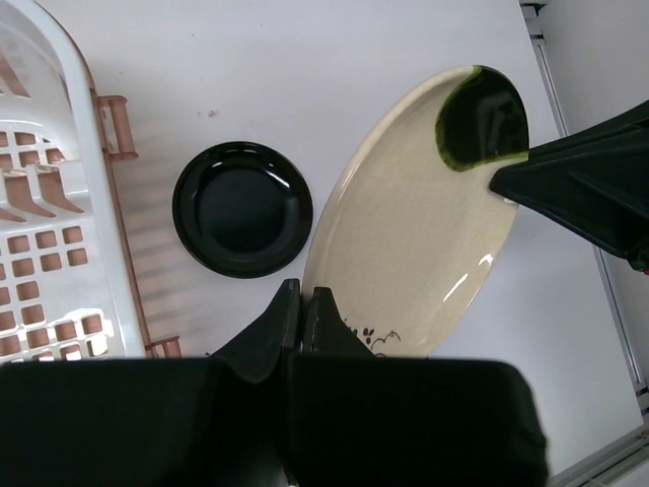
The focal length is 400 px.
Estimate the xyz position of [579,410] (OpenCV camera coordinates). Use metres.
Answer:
(0.365, 0.233, 0.563)

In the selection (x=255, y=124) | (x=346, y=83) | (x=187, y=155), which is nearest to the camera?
(x=187, y=155)

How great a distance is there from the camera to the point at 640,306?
629mm

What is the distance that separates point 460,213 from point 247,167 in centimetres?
29.0

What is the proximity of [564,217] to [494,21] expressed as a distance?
1.780ft

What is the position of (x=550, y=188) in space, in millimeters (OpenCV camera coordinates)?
(116, -30, 203)

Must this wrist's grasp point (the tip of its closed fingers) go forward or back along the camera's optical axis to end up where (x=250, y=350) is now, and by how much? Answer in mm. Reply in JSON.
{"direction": "back", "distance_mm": 66}

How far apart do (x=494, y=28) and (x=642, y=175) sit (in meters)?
0.531

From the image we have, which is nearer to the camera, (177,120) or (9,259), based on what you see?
(9,259)

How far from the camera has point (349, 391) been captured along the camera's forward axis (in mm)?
33

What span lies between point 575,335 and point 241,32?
61.6cm

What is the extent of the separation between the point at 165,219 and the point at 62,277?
10.8 centimetres

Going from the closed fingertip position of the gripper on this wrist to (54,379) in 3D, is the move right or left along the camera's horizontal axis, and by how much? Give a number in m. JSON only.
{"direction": "left", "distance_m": 0.017}

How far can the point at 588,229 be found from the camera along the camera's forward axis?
0.209 m

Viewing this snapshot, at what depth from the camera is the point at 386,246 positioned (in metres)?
0.176

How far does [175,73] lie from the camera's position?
17.39 inches

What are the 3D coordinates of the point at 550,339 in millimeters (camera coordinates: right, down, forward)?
(322, 131, 563)

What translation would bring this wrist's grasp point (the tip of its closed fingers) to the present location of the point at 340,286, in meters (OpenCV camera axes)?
(0.012, -0.001, 0.012)

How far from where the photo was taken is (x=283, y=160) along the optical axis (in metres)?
0.450

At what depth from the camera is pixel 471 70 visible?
0.470 feet

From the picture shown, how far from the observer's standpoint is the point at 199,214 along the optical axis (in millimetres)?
417

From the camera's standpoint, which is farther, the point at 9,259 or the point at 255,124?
the point at 255,124

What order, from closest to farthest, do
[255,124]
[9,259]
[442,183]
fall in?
[442,183], [9,259], [255,124]

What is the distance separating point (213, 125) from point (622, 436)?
71.6 cm

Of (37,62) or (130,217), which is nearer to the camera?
(37,62)

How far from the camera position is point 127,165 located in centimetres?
41.2

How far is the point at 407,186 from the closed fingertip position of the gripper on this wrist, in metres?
0.062
